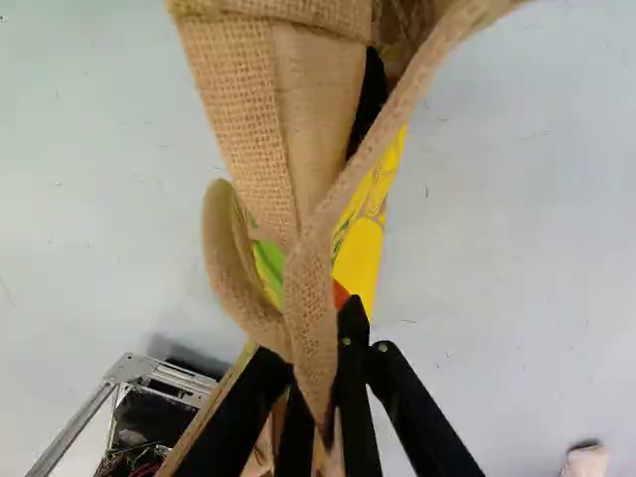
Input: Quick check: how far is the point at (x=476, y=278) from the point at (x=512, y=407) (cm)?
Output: 45.1 centimetres
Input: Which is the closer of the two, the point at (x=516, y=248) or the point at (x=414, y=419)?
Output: the point at (x=414, y=419)
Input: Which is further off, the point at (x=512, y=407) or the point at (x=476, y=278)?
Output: the point at (x=512, y=407)
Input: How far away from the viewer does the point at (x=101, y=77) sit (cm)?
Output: 30.0 centimetres
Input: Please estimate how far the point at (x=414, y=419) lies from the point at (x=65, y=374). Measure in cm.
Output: 88.1 centimetres
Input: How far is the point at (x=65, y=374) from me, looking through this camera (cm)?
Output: 57.6 centimetres
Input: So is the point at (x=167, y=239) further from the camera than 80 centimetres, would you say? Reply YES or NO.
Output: NO
